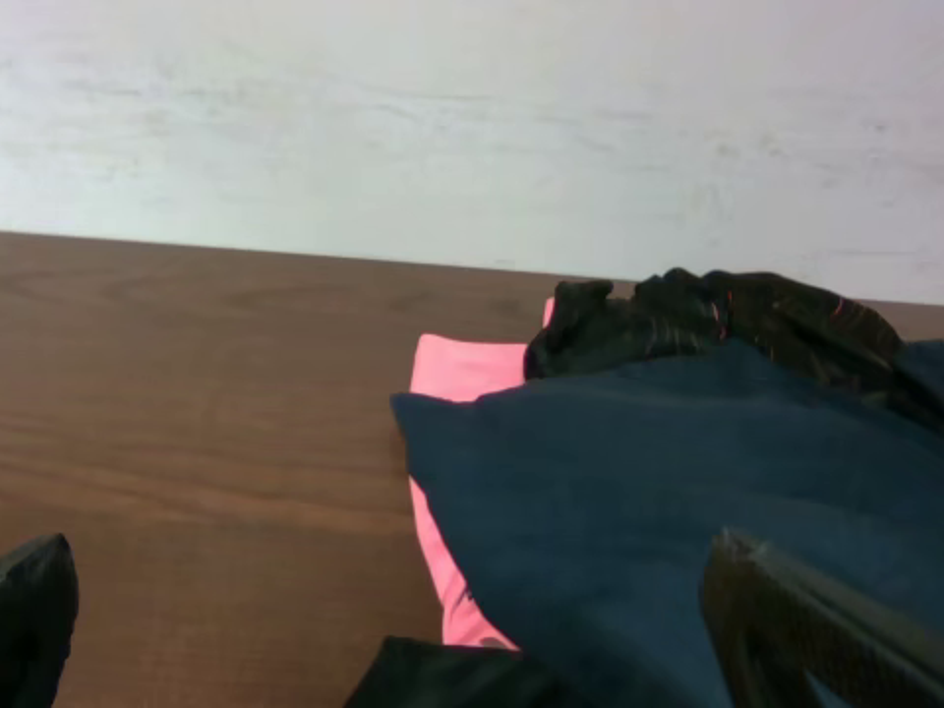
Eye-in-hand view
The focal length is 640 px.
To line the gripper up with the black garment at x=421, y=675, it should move 0.6 inches to the right and 5.8 inches down.
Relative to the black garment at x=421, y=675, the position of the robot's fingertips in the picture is higher.
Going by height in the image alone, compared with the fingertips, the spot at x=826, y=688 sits lower.
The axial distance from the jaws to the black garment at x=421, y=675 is 4.0 inches.
